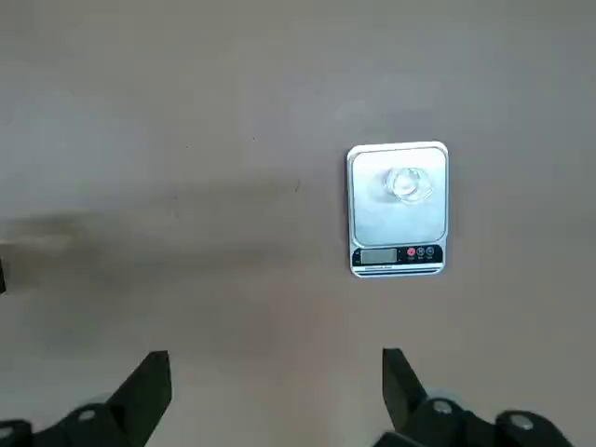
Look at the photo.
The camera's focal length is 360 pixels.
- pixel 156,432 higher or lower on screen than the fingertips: lower
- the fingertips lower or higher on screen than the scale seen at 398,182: lower
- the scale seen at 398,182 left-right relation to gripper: right
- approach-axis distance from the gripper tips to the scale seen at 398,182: 0.372 m
